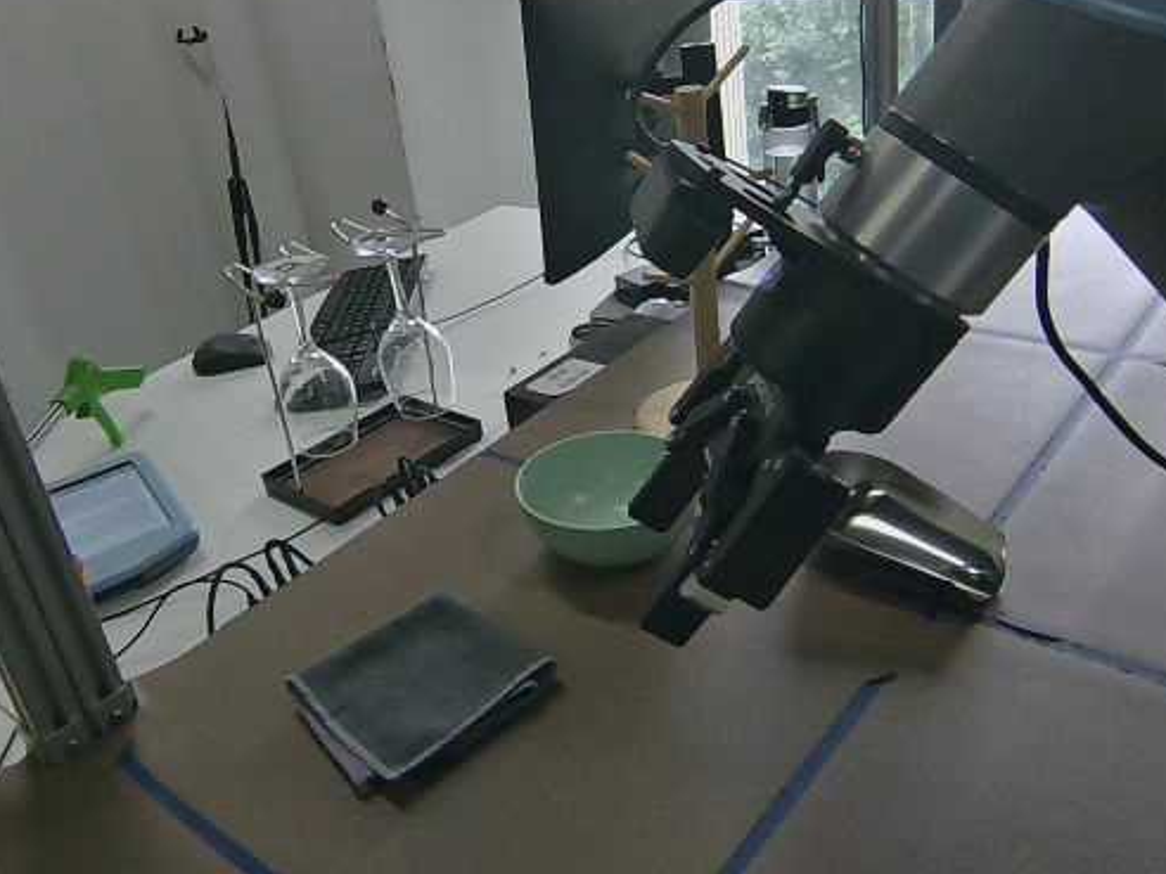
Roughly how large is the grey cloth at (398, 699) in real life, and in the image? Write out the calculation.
True size ≈ 14.0 cm
Edge pixels: (322, 743), (514, 634)
Size in pixels = √((514 − 322)² + (743 − 634)²) = 221 px
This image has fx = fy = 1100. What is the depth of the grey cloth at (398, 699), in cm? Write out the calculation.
Depth = focal length × true size / size in pixels = 1100 × 14.0 / 221 = 69.7 cm
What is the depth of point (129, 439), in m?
1.336
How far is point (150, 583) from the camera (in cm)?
104.1
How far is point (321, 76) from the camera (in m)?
2.689
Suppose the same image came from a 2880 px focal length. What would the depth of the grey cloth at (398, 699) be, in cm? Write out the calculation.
Depth = focal length × true size / size in pixels = 2880 × 14.0 / 221 = 182.4 cm
